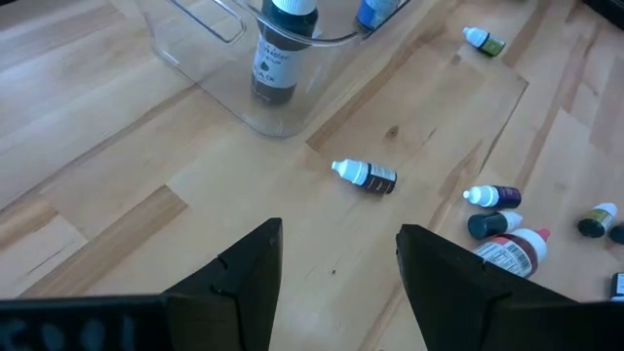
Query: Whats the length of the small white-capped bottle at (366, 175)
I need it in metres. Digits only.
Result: 0.050
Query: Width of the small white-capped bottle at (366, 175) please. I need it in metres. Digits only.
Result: 0.018
